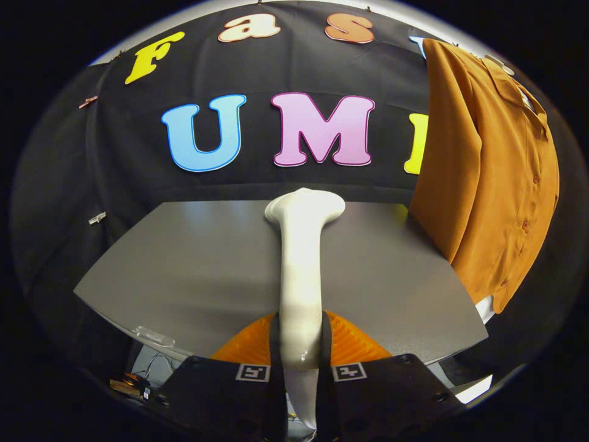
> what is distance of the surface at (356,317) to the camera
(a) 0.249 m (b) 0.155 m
(b) 0.155 m
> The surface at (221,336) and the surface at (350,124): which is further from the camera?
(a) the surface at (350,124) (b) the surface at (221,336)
(a) the surface at (350,124)
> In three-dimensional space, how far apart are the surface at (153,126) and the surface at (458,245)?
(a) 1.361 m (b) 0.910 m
(b) 0.910 m
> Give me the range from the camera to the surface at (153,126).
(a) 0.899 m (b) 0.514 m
(b) 0.514 m
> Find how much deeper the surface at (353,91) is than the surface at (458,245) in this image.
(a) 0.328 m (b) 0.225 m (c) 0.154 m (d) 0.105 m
(a) 0.328 m
